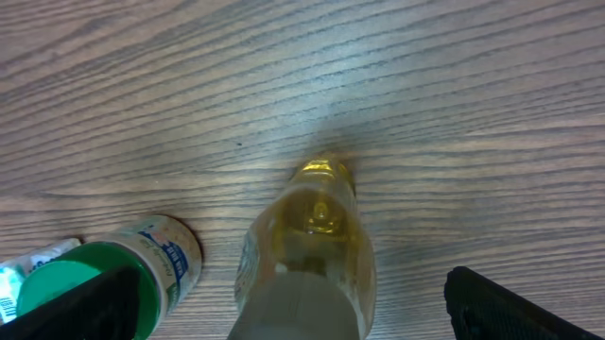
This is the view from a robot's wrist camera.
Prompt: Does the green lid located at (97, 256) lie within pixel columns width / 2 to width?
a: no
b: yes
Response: a

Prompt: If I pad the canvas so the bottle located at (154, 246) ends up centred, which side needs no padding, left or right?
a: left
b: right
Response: b

